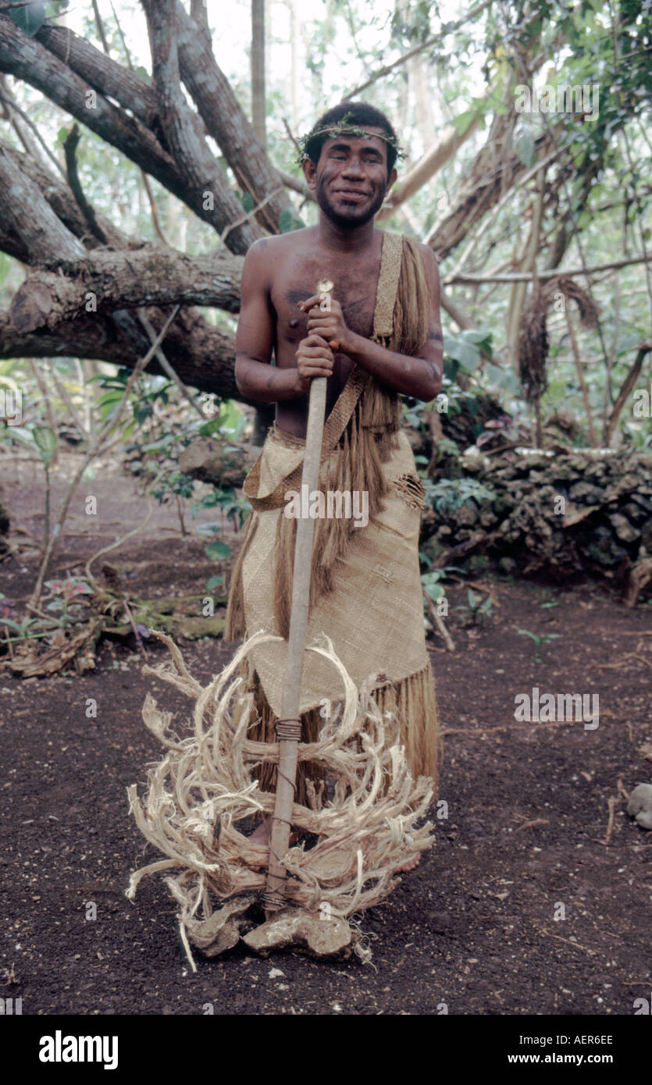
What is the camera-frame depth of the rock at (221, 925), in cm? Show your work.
Opposite edges: (187, 937), (256, 900)
Physical size parallel to the image plane ≈ 15.5 cm
Size in pixels = √((256 - 187)² + (937 - 900)²) = 78 px
Focal length ≈ 840 px
Depth = focal length · physical size / size in pixels = 840 · 15.5 / 78 = 166.9 cm
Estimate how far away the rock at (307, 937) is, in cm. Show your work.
Opposite edges: (247, 932), (357, 938)
Physical size parallel to the image plane ≈ 21.5 cm
Size in pixels = √((357 - 247)² + (938 - 932)²) = 110 px
Depth = focal length · physical size / size in pixels = 840 · 21.5 / 110 = 164.2 cm
